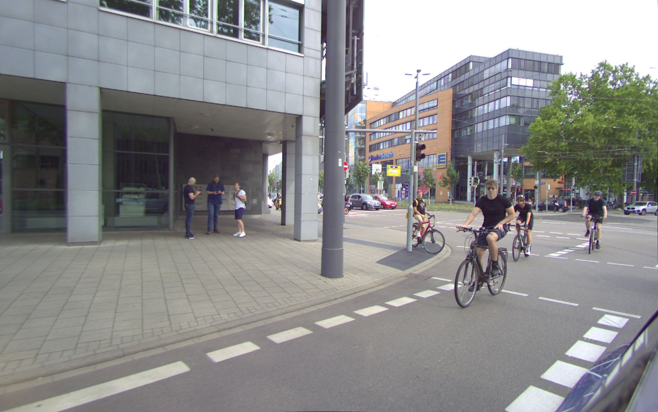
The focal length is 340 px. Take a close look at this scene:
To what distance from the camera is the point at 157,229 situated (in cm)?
1103

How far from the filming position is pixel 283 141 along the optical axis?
1623cm

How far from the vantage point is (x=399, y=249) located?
394 inches

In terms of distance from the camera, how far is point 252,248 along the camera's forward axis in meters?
8.82

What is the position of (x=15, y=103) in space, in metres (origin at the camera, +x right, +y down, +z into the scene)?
(-8.98, -2.76, 9.90)

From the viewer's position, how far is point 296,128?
11.1 m

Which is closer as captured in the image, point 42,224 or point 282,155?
point 42,224

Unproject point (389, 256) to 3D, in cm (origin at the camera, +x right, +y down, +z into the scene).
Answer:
(167, 135, 881)

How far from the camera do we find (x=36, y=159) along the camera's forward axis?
11.3 m

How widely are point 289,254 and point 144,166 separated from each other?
12.3 m

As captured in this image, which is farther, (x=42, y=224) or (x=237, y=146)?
(x=237, y=146)

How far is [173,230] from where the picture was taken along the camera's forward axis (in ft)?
36.2

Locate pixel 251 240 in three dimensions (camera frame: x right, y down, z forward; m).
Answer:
(-2.19, 1.10, 10.12)

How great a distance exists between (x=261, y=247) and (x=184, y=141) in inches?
442

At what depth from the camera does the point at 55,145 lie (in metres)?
9.88

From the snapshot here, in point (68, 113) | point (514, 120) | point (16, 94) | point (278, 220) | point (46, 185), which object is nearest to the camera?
point (68, 113)

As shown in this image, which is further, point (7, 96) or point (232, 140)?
point (232, 140)

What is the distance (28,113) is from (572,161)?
5871 cm

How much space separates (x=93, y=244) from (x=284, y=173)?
30.0 ft

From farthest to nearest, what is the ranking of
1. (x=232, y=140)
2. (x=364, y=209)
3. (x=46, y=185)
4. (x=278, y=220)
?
(x=364, y=209), (x=232, y=140), (x=278, y=220), (x=46, y=185)

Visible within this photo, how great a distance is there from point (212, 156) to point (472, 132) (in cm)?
6251

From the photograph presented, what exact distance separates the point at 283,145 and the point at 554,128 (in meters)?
46.8

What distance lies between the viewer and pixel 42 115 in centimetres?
1180
